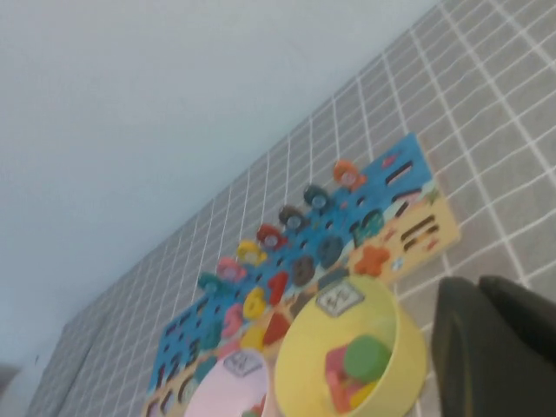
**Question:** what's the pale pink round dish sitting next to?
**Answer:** It's next to the yellow bowl, by the colourful board.

**Question:** Guess how far the yellow bowl near (x=301, y=365) is from the lens. Report lengths in centimeters.
**Answer:** 42.0 centimeters

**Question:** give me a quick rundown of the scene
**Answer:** A blue and wood-toned board with lots of colourful shaped pieces lies on a pale tiled surface. In front of it are a yellow bowl with a few coloured pieces inside and a pale pink round dish. Part of a dark gripper shows at the lower right.

**Question:** which is nearer, point (x=68, y=152) or point (x=321, y=261)
**Answer:** point (x=321, y=261)

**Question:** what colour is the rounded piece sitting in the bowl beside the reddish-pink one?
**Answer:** Green

**Question:** how far away is point (x=215, y=142) from the yellow bowl near (x=301, y=365)
Report lengths in centimeters.
**Answer:** 49.5 centimeters

